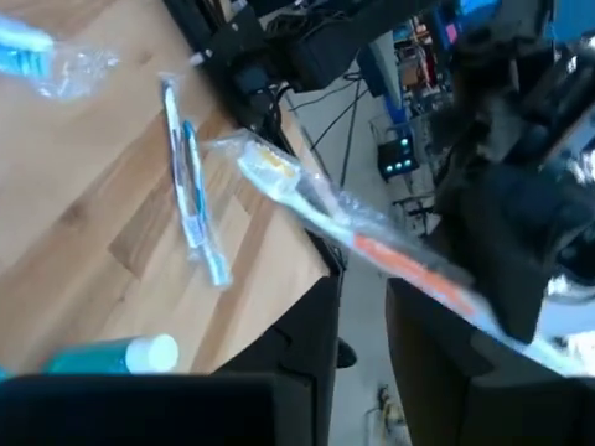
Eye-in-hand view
To drag the white cap near (154,352) toward the centre of the photo, which way should it be pulled, left or right?
Answer:
right
If the gripper swept sideways toward the white cap near (154,352), which of its sides, left or right, would the gripper reach first, as seen from the camera?
Answer:
right
